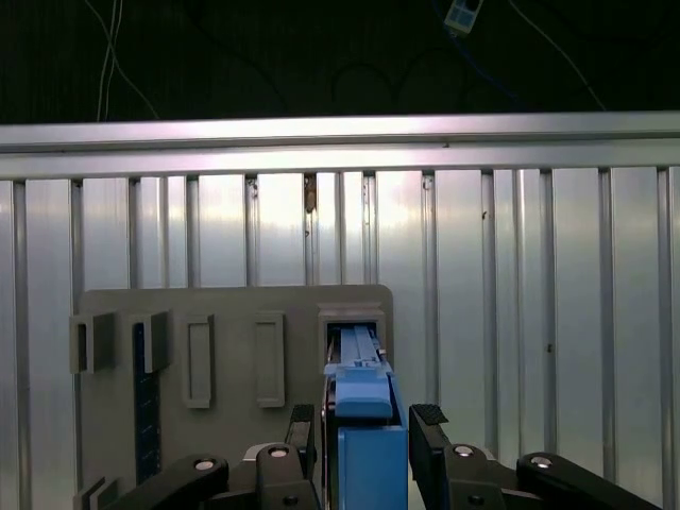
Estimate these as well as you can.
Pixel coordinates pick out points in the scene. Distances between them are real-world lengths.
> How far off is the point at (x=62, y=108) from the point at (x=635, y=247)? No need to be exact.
about 1318 millimeters
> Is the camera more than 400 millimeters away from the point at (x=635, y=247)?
no
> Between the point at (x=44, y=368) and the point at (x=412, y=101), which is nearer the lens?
the point at (x=44, y=368)
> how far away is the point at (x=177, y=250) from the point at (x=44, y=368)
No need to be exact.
about 123 millimeters
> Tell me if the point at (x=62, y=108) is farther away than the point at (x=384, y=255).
yes
